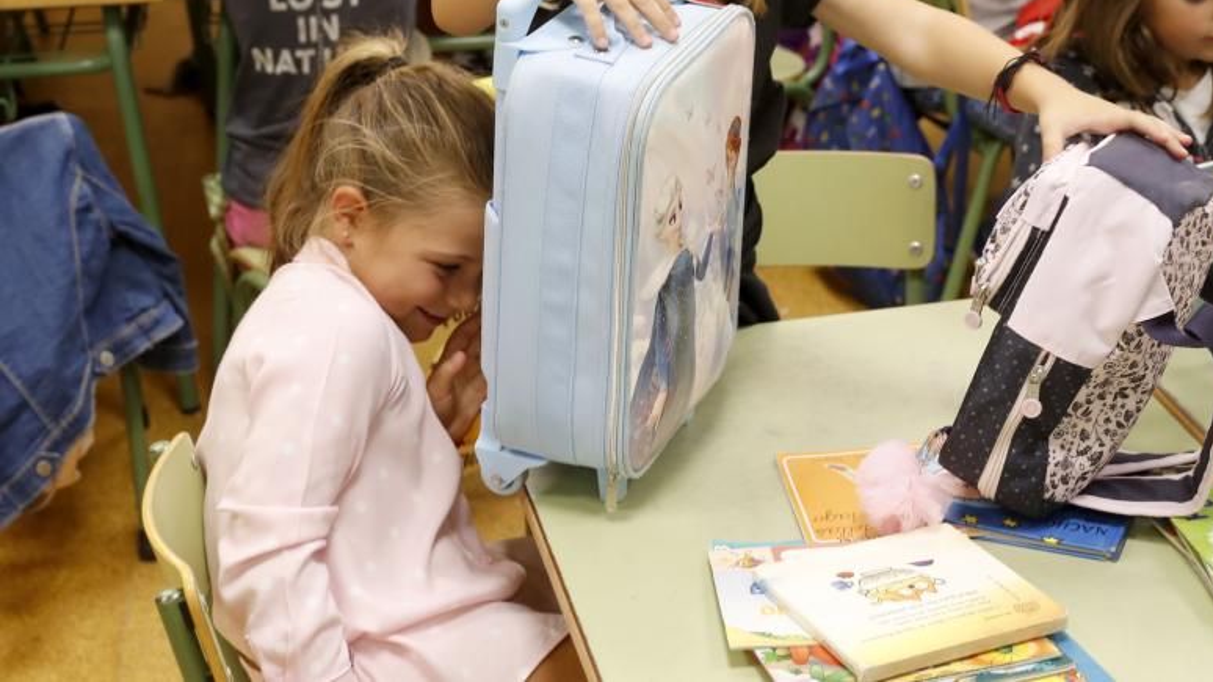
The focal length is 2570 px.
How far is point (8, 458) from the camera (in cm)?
219.5
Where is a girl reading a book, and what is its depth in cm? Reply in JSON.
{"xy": [1173, 3], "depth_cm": 208.5}
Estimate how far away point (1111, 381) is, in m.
1.635
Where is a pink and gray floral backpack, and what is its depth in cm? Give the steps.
Pixel: (1115, 339)
Endpoints: (1105, 508), (1127, 135)
Apparent size = sqrt((1127 - 1105)^2 + (508 - 135)^2) = 374 px
True size ≈ 23.5 cm
Depth = focal length * true size / apparent size = 2570 * 23.5 / 374 = 161.5 cm
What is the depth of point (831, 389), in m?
1.811
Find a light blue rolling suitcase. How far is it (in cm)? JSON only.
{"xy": [611, 237], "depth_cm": 155.9}
